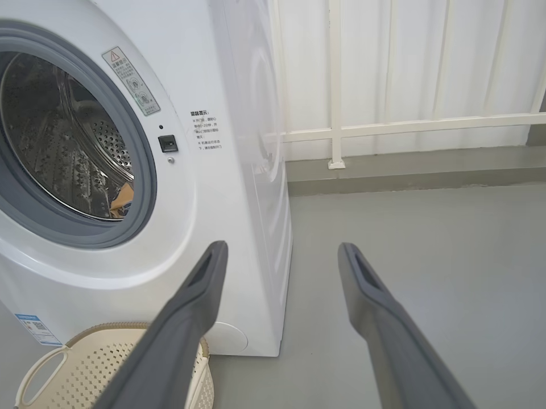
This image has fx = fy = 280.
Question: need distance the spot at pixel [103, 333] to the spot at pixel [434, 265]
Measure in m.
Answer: 0.762

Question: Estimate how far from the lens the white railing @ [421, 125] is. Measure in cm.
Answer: 103.7

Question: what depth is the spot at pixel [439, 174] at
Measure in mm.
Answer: 1036

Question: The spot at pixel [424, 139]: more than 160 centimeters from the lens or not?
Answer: no

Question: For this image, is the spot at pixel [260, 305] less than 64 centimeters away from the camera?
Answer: yes

